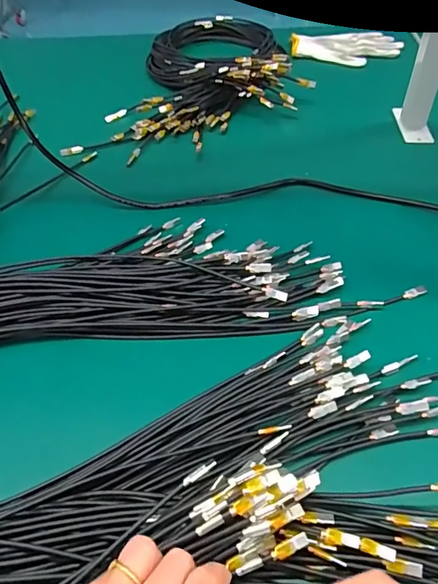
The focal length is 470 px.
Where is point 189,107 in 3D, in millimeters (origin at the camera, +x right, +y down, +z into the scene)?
(-46, -286, 722)

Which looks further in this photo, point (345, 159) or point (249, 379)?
point (345, 159)

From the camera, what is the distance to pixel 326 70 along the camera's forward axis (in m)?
0.817

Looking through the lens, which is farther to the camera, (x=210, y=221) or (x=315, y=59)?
(x=315, y=59)

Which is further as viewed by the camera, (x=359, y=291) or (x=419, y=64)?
(x=419, y=64)

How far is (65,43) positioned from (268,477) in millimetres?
844

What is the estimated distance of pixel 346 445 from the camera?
13.97 inches

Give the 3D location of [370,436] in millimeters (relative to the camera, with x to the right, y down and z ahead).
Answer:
(117, 112, 361)

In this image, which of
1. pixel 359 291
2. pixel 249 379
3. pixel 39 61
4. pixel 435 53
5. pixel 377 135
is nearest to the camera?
pixel 249 379

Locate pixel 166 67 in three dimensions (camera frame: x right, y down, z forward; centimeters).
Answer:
(-9.2, -39.6, 82.1)

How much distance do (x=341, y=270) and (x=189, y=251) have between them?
0.164 meters

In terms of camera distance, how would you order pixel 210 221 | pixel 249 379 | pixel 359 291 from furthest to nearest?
pixel 210 221 → pixel 359 291 → pixel 249 379

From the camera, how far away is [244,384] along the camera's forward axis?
387mm

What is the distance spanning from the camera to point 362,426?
1.196 feet

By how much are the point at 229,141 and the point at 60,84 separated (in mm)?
389

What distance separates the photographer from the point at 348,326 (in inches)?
17.03

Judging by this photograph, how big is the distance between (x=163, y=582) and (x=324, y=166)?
0.540 metres

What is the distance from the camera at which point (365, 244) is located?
20.39 inches

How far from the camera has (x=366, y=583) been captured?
9.71 inches

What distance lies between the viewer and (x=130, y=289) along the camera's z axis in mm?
459

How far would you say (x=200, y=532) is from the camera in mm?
269

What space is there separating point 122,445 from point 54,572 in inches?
3.60

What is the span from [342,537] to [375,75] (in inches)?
29.56
